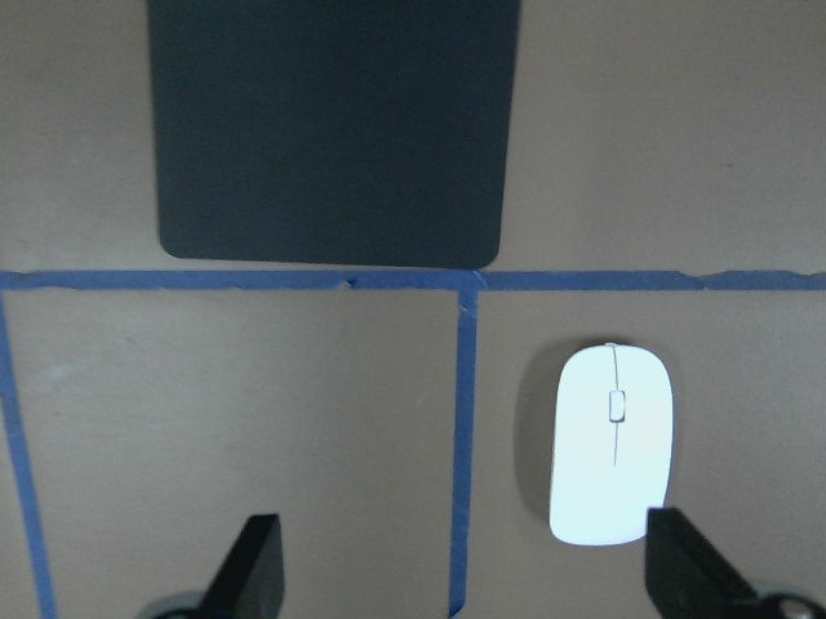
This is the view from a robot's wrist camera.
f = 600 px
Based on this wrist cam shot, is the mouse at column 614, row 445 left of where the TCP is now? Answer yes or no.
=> no
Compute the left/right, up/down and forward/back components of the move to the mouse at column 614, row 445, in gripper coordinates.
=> right by 0.086 m; down by 0.024 m; forward by 0.134 m
